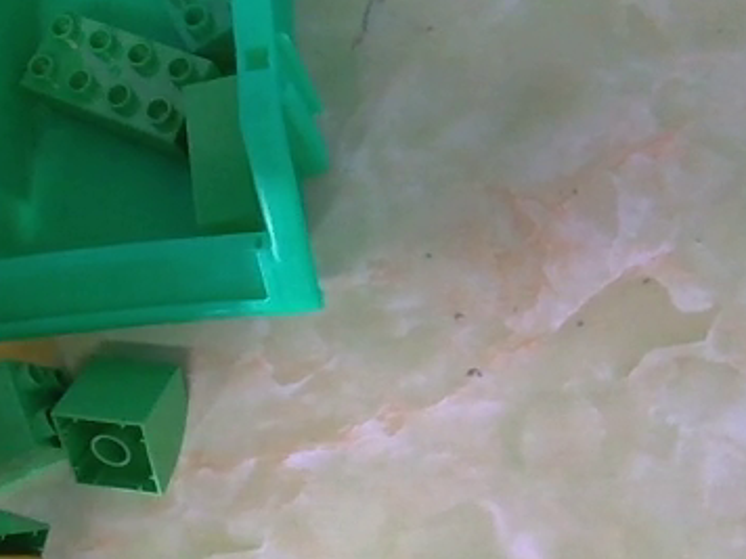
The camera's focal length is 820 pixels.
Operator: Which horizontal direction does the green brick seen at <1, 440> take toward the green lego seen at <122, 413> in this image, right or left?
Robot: right
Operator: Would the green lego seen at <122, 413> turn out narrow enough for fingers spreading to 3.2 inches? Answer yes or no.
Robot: yes
